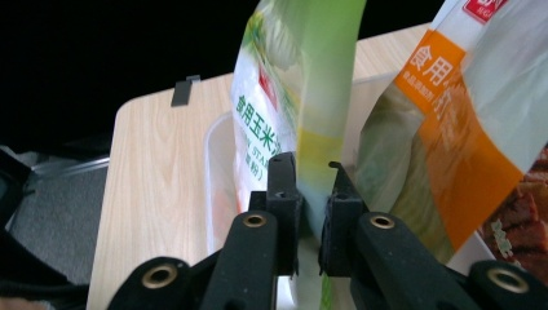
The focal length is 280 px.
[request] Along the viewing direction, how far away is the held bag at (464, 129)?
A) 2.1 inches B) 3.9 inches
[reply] B) 3.9 inches
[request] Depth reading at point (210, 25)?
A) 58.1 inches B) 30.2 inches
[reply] B) 30.2 inches
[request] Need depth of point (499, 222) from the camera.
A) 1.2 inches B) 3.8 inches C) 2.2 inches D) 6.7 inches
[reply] D) 6.7 inches
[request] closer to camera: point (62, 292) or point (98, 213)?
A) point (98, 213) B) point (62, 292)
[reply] B) point (62, 292)
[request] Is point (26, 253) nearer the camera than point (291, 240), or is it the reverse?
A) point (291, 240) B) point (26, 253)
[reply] A) point (291, 240)
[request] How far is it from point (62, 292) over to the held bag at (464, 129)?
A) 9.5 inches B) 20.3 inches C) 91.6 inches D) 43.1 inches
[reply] B) 20.3 inches
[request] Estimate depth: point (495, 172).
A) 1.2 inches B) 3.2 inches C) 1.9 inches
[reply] B) 3.2 inches
